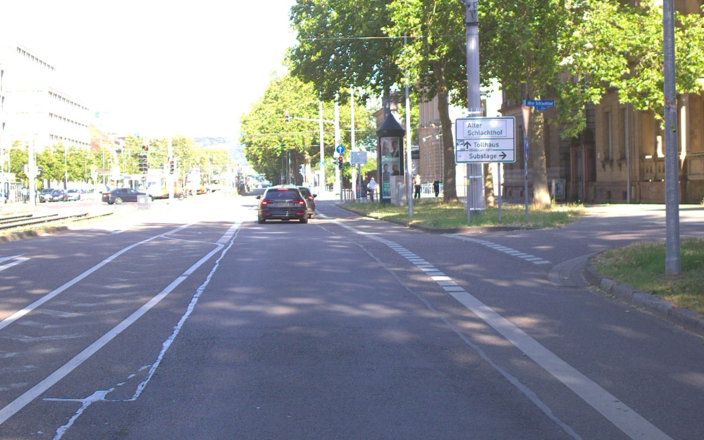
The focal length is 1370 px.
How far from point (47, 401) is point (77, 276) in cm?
1139

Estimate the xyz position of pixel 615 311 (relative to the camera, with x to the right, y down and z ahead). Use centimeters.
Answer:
(301, 104, 1562)

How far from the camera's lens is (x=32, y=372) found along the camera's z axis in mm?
10821

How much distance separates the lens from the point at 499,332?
13.6 metres

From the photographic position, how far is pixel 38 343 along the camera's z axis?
12.6m

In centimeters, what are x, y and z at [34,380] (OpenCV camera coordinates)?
(-243, 121, 1043)

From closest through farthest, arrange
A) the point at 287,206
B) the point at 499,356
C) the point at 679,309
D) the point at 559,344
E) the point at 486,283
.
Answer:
the point at 499,356 < the point at 559,344 < the point at 679,309 < the point at 486,283 < the point at 287,206

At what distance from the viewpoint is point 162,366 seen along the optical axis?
438 inches

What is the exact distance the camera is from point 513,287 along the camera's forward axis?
721 inches

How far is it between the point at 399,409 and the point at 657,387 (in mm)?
2282

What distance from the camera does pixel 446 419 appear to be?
8.99 metres

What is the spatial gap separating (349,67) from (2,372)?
5573 centimetres

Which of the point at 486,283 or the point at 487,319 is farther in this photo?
the point at 486,283

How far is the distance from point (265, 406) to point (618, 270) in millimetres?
10155

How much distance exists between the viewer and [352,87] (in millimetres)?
69035

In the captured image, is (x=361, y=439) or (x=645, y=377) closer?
(x=361, y=439)

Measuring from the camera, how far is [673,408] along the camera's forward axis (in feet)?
31.5

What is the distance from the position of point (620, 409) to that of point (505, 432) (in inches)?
51.8

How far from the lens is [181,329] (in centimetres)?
1388

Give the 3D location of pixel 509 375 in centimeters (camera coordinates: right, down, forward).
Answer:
(125, 123, 1088)

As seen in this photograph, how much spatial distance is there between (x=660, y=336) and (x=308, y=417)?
5596mm

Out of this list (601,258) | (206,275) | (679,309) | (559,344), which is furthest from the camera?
(601,258)
